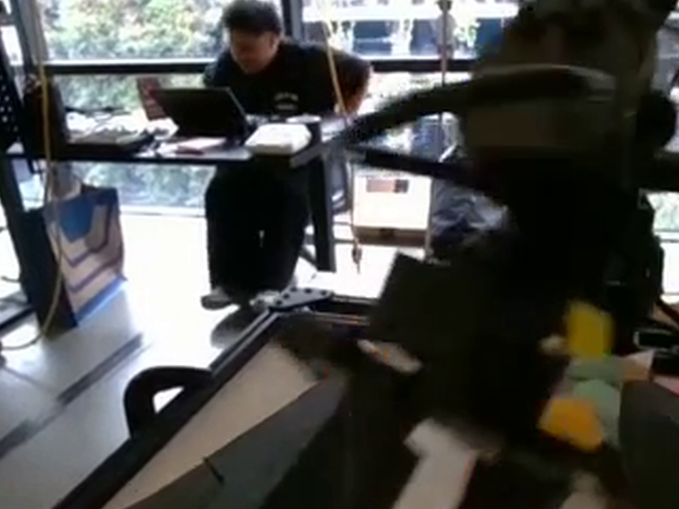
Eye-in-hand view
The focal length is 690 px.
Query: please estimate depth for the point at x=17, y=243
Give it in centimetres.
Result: Around 298.4cm.
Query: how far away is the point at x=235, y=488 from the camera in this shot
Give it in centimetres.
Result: Around 6.9cm.
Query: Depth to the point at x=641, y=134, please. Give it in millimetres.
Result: Around 274mm.
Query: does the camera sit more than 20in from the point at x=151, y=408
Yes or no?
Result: Yes.
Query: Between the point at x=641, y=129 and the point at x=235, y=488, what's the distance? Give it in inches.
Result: Around 10.1in.
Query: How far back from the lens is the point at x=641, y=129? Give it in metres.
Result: Around 0.273m.
